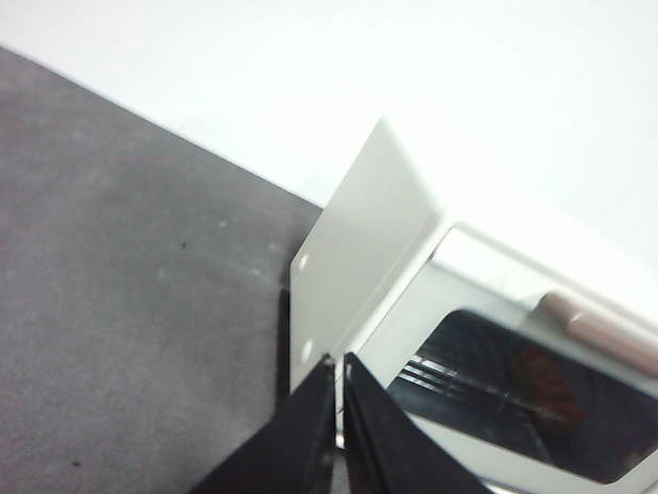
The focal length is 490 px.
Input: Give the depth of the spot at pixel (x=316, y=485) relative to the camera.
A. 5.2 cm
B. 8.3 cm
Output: B
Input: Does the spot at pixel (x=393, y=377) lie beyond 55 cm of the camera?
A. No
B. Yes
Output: A
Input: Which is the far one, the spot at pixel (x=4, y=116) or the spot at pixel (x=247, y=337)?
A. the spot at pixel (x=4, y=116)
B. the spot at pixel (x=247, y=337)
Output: A
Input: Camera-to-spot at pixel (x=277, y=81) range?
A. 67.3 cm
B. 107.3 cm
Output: A
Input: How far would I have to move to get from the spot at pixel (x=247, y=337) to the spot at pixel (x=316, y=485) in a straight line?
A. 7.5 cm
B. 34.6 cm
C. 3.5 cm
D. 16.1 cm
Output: B
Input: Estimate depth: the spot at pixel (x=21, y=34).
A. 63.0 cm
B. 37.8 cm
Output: A
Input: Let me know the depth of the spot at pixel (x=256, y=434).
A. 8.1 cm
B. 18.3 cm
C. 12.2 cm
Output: A
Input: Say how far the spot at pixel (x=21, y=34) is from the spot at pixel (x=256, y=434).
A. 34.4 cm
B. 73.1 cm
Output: B
